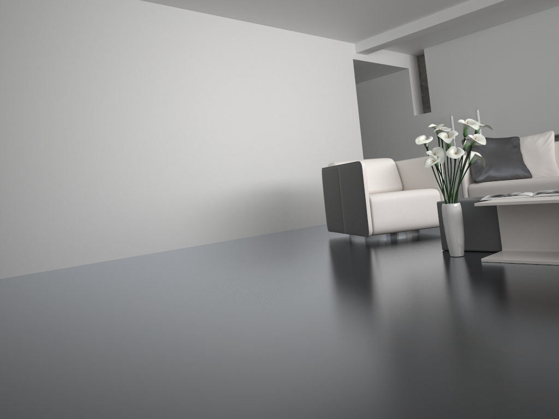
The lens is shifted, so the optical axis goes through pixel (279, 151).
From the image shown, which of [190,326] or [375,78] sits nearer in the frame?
[190,326]

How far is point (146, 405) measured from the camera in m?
1.15

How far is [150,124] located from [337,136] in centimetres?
271

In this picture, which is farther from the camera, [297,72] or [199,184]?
[297,72]

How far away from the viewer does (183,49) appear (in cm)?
507

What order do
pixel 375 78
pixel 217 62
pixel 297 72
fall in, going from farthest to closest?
pixel 375 78
pixel 297 72
pixel 217 62

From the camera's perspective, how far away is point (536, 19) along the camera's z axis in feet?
20.8

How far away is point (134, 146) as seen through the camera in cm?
458

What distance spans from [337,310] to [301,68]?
15.3ft

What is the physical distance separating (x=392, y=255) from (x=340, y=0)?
322 centimetres

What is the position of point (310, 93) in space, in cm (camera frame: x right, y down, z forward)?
(41, -76, 626)

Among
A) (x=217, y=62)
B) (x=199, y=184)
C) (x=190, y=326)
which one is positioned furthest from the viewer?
(x=217, y=62)

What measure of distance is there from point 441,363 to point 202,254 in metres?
3.08

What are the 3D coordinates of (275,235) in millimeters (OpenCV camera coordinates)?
(-39, 910, 5233)

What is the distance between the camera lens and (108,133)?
443cm

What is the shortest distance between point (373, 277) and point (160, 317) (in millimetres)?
1059

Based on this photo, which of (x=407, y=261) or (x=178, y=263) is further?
(x=178, y=263)

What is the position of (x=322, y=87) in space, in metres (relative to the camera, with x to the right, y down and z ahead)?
(0.57, -0.86, 6.41)

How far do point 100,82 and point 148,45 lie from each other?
0.66 metres

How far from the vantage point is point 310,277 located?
2581mm

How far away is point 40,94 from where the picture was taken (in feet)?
13.4

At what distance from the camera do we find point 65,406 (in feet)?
3.90

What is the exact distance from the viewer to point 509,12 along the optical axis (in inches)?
245
